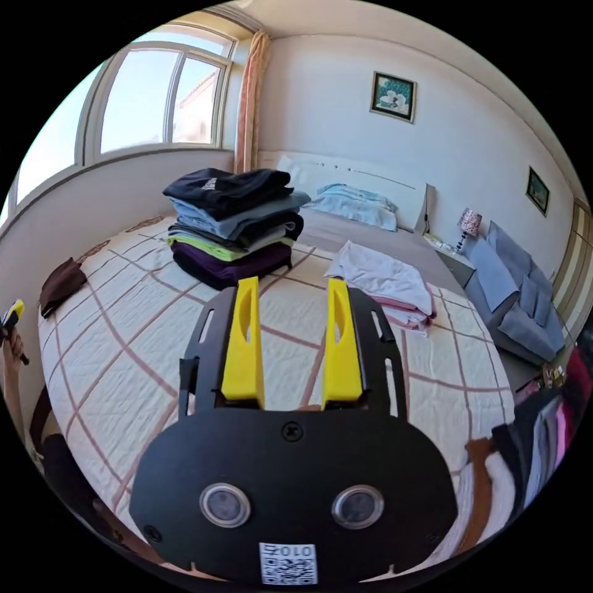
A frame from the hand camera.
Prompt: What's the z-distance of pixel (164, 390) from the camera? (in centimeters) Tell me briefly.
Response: Pixel (164, 390) lies at roughly 20.6 cm from the camera.

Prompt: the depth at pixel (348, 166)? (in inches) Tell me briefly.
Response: Pixel (348, 166) lies at roughly 53.3 in from the camera.

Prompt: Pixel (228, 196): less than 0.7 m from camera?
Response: Yes

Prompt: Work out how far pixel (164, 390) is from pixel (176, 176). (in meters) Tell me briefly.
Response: The real-world distance between pixel (164, 390) and pixel (176, 176) is approximately 1.499 m.

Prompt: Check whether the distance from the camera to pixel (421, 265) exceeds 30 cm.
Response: Yes

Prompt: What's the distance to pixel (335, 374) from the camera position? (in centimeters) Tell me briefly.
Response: From the lens, pixel (335, 374) is about 6.6 cm away.

